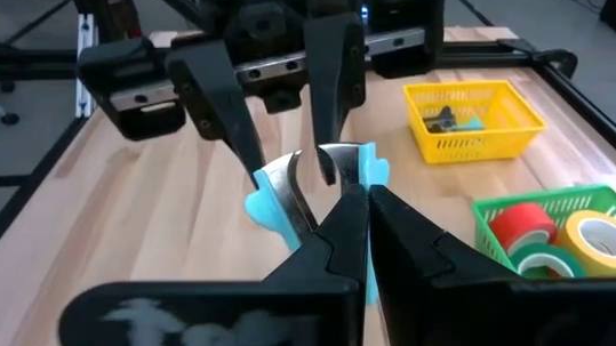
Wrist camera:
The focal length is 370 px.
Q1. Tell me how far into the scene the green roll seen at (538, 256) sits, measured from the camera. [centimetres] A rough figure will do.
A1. 32

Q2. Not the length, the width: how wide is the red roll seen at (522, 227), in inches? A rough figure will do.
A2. 2

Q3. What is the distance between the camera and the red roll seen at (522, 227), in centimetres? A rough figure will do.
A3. 32

